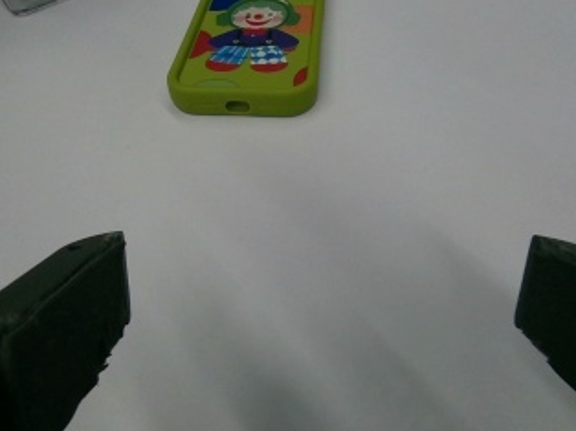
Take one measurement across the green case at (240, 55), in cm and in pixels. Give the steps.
Physical size ≈ 7.3 cm
Endpoints: (178, 55), (318, 55)
Size in pixels = 318 - 178 = 140 px
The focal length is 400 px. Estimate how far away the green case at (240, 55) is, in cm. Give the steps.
Depth = focal length * physical size / size in pixels = 400 * 7.3 / 140 = 20.9 cm
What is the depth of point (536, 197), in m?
0.160
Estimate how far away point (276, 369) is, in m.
0.129
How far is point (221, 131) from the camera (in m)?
0.193
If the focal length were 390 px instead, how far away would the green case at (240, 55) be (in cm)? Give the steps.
Depth = focal length * physical size / size in pixels = 390 * 7.3 / 140 = 20.3 cm
